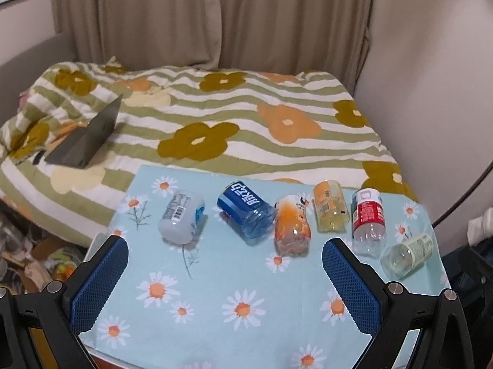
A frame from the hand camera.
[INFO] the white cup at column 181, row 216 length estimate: 9.5cm.
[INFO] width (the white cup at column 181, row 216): 5.7cm.
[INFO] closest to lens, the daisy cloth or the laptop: The daisy cloth.
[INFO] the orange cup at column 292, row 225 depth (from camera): 34.3cm.
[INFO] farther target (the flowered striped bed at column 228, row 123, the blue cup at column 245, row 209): The flowered striped bed.
